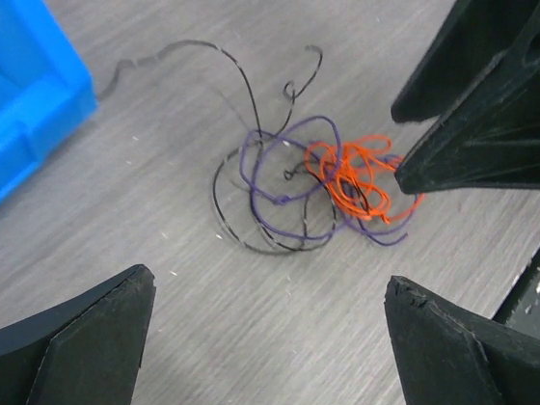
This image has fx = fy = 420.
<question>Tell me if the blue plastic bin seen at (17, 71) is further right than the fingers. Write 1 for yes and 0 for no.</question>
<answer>0</answer>
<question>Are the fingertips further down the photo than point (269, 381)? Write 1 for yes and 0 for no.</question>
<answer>0</answer>
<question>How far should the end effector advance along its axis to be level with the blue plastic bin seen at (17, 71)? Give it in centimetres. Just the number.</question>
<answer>12</answer>
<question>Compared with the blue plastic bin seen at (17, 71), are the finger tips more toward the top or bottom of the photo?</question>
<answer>bottom</answer>
